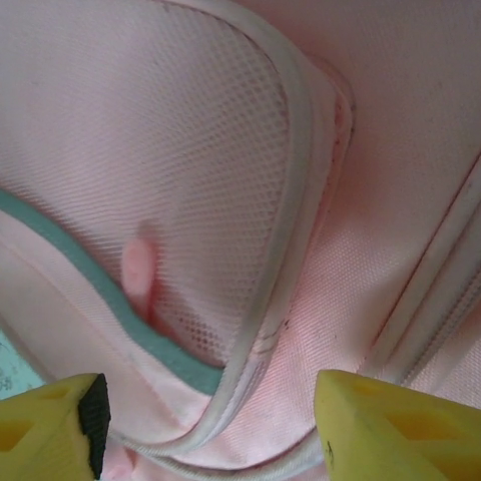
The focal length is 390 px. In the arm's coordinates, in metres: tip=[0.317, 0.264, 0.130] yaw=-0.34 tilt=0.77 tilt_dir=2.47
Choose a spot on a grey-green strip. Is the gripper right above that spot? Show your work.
Grey-green strip: pixel (198, 375)
Where the gripper would land: (243, 367)
Offset right in the image: about -0.013 m
Offset up in the image: about -0.006 m
Image right, in the arm's axes = (cos(yaw), sin(yaw)) = (cos(-0.34), sin(-0.34)) = (0.943, -0.333)
Image up, in the arm's axes = (-sin(yaw), cos(yaw)) = (0.333, 0.943)
Move = offset right * image right + offset up * image up = -0.013 * (0.943, -0.333) + (-0.006) * (0.333, 0.943) = (-0.014, -0.001) m
Goal = tip + move = (0.317, 0.264) + (-0.014, -0.001) = (0.303, 0.263) m
Distance to move = sqrt((-0.014)^2 + (-0.001)^2) = 0.014 m
Lined up (within 0.02 m)? 0.014 < 0.02, so yes
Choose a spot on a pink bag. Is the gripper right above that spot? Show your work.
Pink bag: pixel (56, 122)
Where the gripper would land: (243, 367)
Offset right in the image: about -0.081 m
Offset up in the image: about 0.067 m
Image right, in the arm's axes = (cos(yaw), sin(yaw)) = (cos(-0.34), sin(-0.34)) = (0.943, -0.333)
Image up, in the arm's axes = (-sin(yaw), cos(yaw)) = (0.333, 0.943)
Move = offset right * image right + offset up * image up = -0.081 * (0.943, -0.333) + 0.067 * (0.333, 0.943) = (-0.054, 0.090) m
Goal = tip + move = (0.317, 0.264) + (-0.054, 0.090) = (0.263, 0.354) m
Distance to move = sqrt((-0.054)^2 + 0.090^2) = 0.105 m
Lined up (within 0.02 m)? 0.105 >= 0.02, so no
